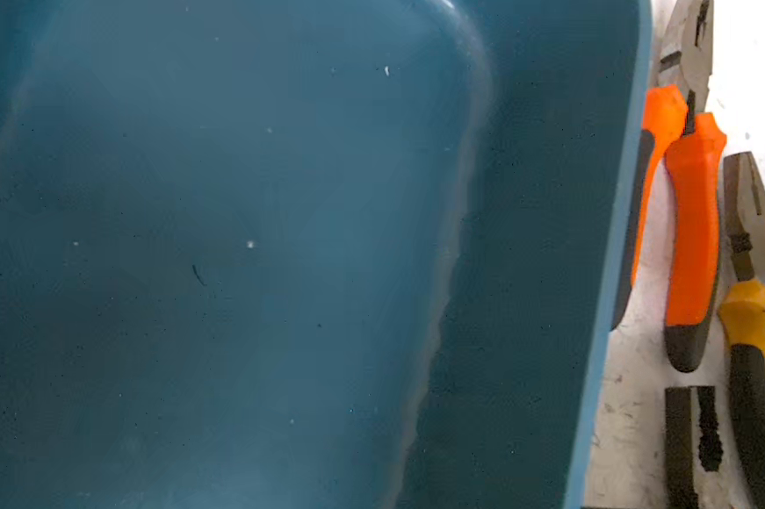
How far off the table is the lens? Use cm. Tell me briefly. The camera is 17.3 cm above the table.
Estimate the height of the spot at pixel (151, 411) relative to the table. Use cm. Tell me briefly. The spot at pixel (151, 411) is 0.0 cm above the table.
